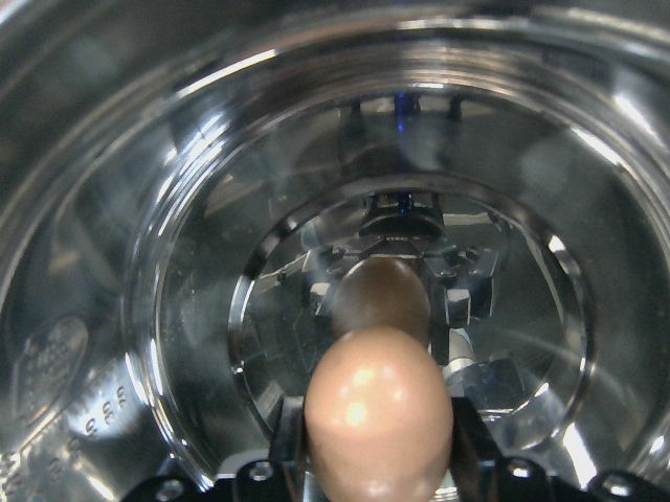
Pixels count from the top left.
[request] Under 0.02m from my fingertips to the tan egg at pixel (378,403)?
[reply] No.
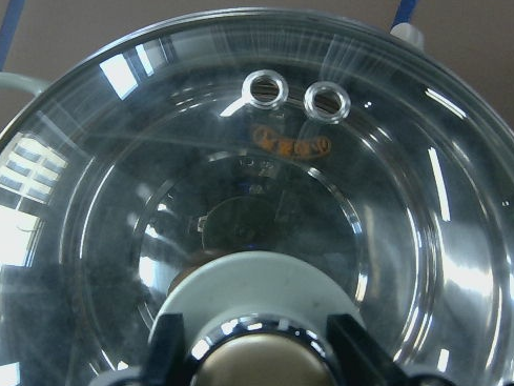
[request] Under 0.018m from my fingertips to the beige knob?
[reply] No.
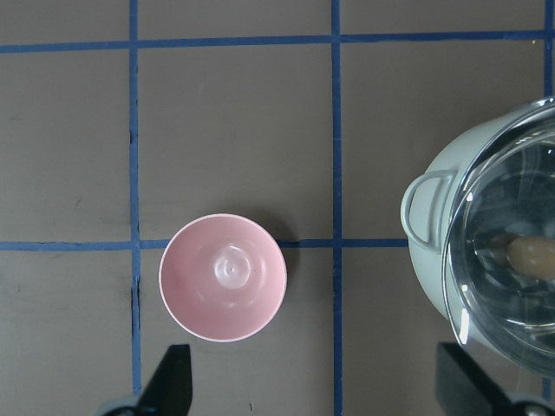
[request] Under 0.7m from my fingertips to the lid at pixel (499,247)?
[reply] Yes.
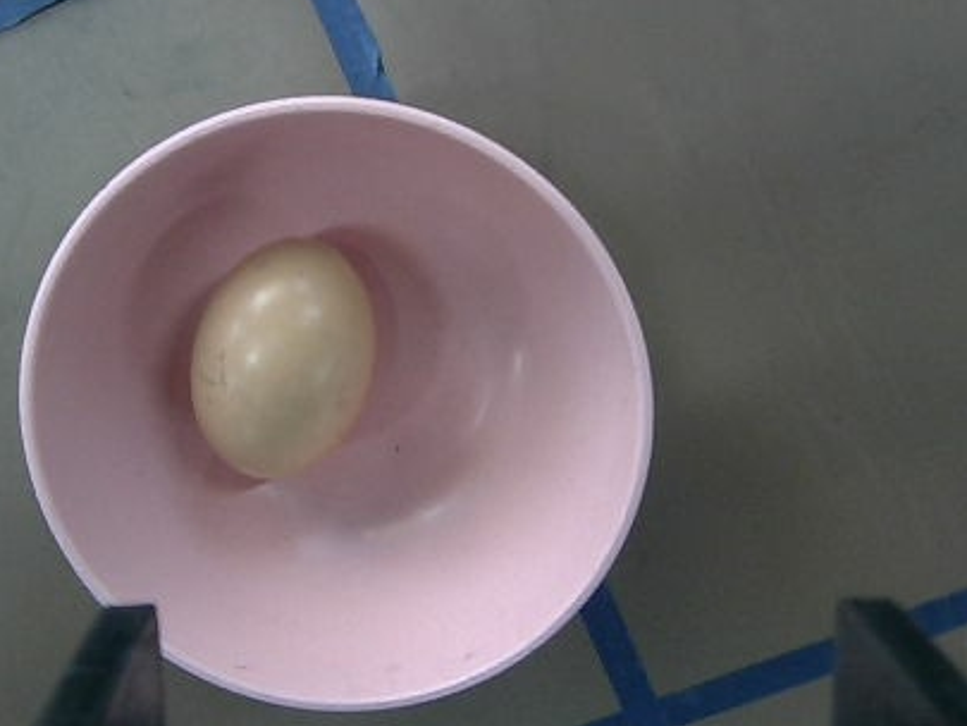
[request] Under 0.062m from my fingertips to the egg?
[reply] No.
